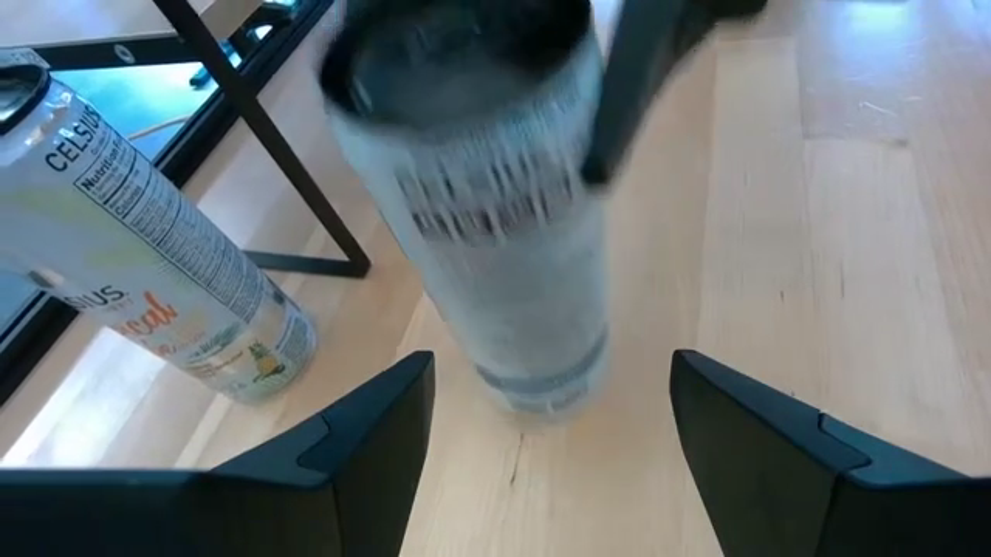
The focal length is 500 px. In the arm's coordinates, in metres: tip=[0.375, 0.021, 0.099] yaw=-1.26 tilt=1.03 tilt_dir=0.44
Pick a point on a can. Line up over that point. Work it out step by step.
Can: pixel (118, 246)
Going straight down, the gripper lands at: (587, 502)
Error right in the picture ≈ -0.141 m
Error up in the picture ≈ 0.060 m
Picture right, in the arm's axes = (cos(yaw), sin(yaw)) = (cos(-1.26), sin(-1.26)) = (0.306, -0.952)
Picture up, in the arm's axes = (-sin(yaw), cos(yaw)) = (0.952, 0.306)
Move = error right × picture right + error up × picture up = -0.141 × (0.306, -0.952) + 0.060 × (0.952, 0.306) = (0.014, 0.153) m
New position = tip + move = (0.375, 0.021) + (0.014, 0.153) = (0.389, 0.174) m
Distance to move = √(0.014² + 0.153²) = 0.154 m
Lined up before moving (within 0.02 m)? 0.154 ≥ 0.02, so no
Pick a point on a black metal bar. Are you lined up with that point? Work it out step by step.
Black metal bar: pixel (250, 105)
Going straight down, the gripper lands at: (587, 502)
Error right in the picture ≈ -0.110 m
Error up in the picture ≈ 0.125 m
Picture right, in the arm's axes = (cos(yaw), sin(yaw)) = (cos(-1.26), sin(-1.26)) = (0.306, -0.952)
Picture up, in the arm's axes = (-sin(yaw), cos(yaw)) = (0.952, 0.306)
Move = error right × picture right + error up × picture up = -0.110 × (0.306, -0.952) + 0.125 × (0.952, 0.306) = (0.085, 0.143) m
New position = tip + move = (0.375, 0.021) + (0.085, 0.143) = (0.460, 0.164) m
Distance to move = √(0.085² + 0.143²) = 0.166 m
Lined up (within 0.02 m)? 0.166 ≥ 0.02, so no
